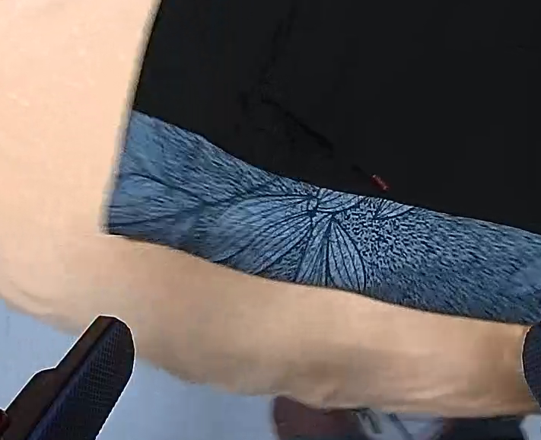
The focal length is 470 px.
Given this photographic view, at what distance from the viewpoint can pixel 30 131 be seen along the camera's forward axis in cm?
22.8

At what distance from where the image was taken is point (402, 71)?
0.640 ft

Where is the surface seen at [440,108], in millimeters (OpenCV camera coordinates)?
(74, -48, 193)

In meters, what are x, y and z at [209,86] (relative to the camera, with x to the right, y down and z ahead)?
(-0.027, -0.058, 0.200)

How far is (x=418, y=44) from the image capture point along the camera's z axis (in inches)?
7.72

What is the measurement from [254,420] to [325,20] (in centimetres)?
68.0

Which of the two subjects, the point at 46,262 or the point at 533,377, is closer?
the point at 533,377

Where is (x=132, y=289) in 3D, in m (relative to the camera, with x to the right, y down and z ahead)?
(-0.071, 0.036, 0.233)

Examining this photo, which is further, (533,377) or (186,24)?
(186,24)

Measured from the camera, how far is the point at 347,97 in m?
0.20

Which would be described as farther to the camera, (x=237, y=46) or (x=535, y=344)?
(x=237, y=46)

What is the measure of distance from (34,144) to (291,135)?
0.458 feet

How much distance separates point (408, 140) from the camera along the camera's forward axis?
0.19 metres

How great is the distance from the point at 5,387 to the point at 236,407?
0.46 meters

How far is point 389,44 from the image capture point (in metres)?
0.20

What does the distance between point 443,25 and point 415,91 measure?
3.9 centimetres

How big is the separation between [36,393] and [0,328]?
2.769 feet

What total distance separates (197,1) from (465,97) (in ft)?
0.43

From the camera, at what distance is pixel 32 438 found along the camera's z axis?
7.1 cm

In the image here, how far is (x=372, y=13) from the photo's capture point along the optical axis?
198 mm

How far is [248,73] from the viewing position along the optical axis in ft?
0.65
